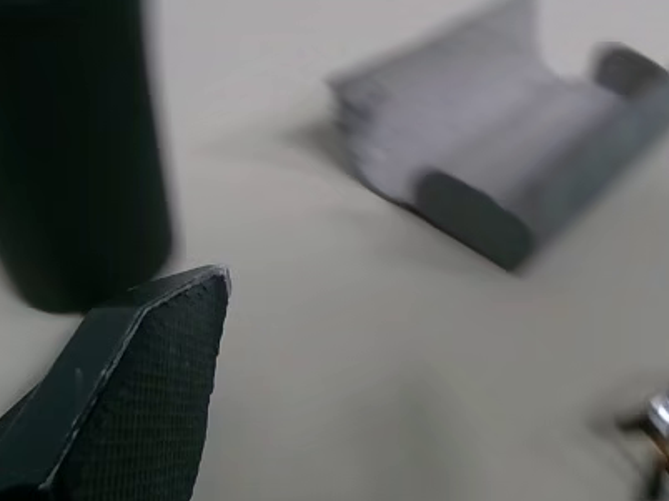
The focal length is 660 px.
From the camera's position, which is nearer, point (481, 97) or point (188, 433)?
point (188, 433)

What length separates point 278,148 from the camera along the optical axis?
30.1cm

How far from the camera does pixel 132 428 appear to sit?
7.1cm

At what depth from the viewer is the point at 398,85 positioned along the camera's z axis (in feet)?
0.97

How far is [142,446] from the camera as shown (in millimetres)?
73

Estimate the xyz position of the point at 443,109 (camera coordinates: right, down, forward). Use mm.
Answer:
(53, -69, 314)

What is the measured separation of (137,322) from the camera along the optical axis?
74mm

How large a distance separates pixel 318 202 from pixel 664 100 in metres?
0.17

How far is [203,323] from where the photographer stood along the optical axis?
0.09 metres

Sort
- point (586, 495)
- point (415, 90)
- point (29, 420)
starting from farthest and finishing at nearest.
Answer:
point (415, 90), point (586, 495), point (29, 420)

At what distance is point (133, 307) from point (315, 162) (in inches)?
8.74

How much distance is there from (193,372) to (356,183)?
0.662ft

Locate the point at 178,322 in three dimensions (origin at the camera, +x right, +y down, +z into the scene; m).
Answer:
(-0.019, 0.009, 0.085)

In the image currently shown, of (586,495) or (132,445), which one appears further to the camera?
(586,495)

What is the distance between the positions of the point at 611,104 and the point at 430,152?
0.11 meters

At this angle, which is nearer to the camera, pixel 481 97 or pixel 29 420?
pixel 29 420

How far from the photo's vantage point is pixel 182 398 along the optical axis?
8.4 cm

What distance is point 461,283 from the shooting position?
0.785 feet

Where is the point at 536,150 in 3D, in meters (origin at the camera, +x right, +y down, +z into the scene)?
(0.095, -0.047, 0.301)

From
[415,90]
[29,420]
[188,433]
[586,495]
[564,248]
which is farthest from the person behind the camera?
[415,90]

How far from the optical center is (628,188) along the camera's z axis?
283mm

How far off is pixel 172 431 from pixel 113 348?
1.6 centimetres

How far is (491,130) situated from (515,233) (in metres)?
0.09
